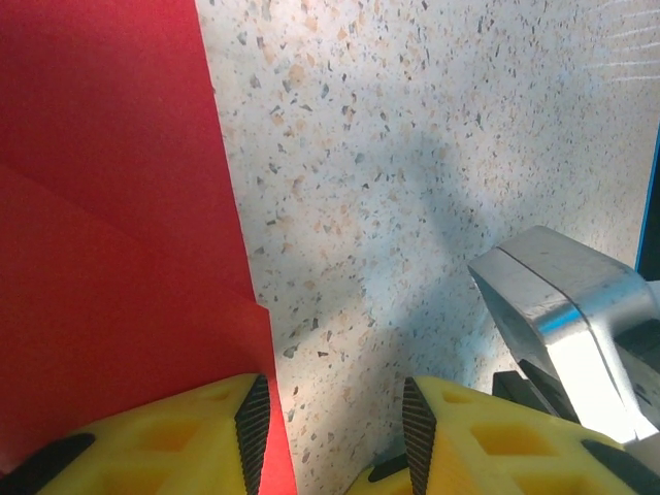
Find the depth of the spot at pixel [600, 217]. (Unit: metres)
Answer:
0.305
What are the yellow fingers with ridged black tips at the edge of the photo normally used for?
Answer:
They are normally used for gripping and picking up objects.
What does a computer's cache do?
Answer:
It keeps frequently used data close at hand so the computer can get to it faster.
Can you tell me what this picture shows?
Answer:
It shows a pale speckled surface with flat red material on the left, a shiny silver metal object on the right, and yellow gripper fingers with black ridged tips at the bottom.
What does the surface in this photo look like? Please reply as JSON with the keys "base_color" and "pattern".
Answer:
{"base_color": "off-white", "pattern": "speckled"}
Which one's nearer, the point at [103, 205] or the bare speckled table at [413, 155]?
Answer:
point at [103, 205]
